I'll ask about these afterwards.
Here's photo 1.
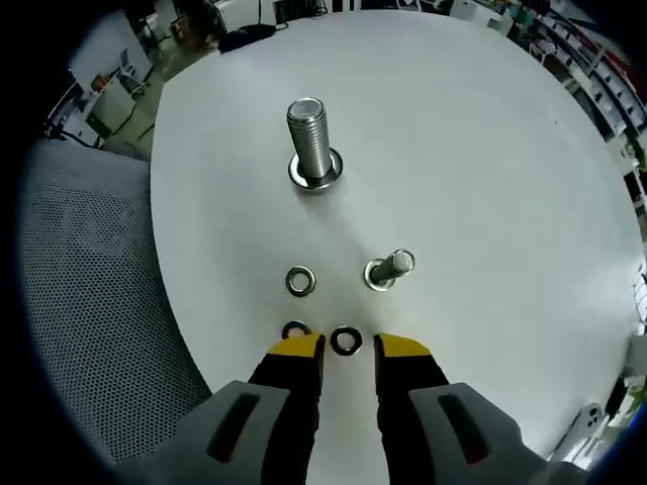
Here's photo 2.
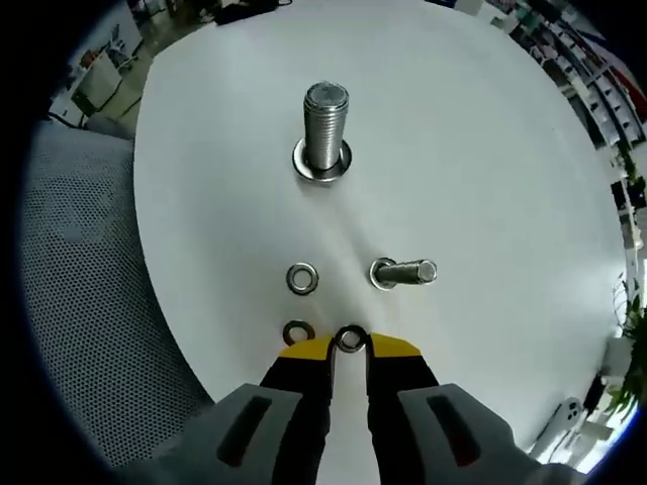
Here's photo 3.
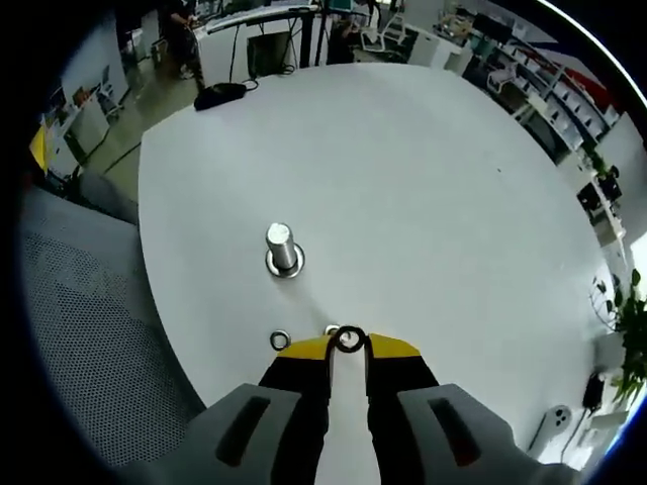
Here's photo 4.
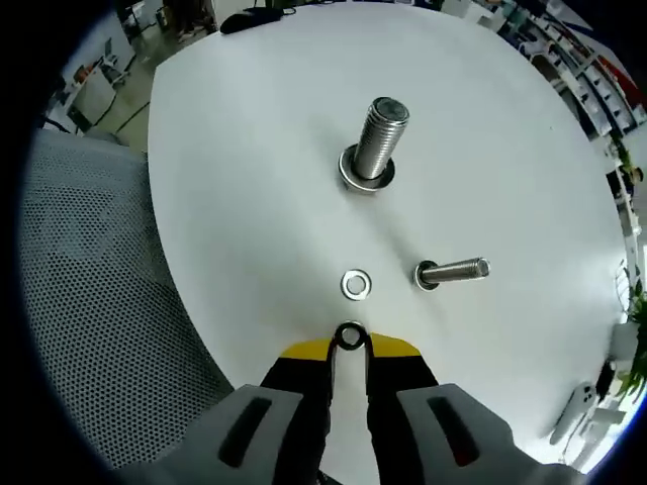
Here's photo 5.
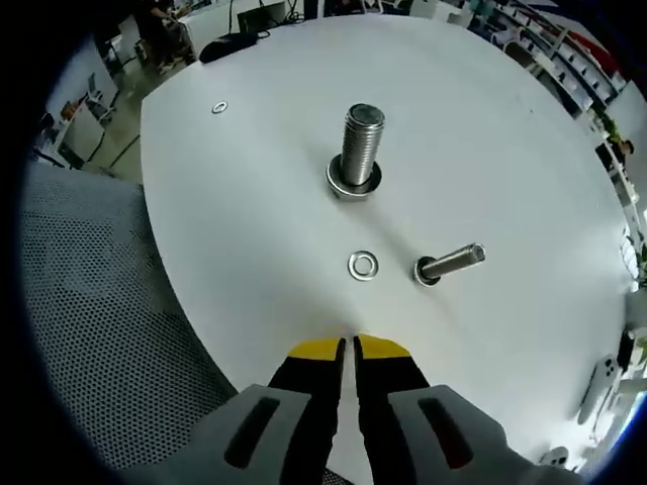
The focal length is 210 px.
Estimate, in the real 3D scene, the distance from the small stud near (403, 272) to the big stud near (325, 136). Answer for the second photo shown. Roughly 7.3 cm
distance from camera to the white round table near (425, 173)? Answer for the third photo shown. Roughly 28.6 cm
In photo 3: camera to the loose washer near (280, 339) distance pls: Roughly 17.3 cm
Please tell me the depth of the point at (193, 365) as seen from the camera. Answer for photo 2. Roughly 10.8 cm
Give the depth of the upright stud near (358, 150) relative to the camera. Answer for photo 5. Roughly 10.4 cm
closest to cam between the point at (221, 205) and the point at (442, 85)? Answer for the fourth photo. The point at (221, 205)
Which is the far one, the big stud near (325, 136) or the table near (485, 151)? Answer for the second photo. The table
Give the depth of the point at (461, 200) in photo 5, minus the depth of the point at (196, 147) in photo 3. -10.2 cm
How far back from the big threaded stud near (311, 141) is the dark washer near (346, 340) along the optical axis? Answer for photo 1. Roughly 2.3 cm
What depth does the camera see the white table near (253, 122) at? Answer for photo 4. Roughly 15.0 cm
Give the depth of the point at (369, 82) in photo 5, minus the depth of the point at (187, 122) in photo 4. 4.8 cm
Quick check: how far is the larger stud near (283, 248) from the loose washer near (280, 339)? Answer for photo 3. Roughly 8.7 cm
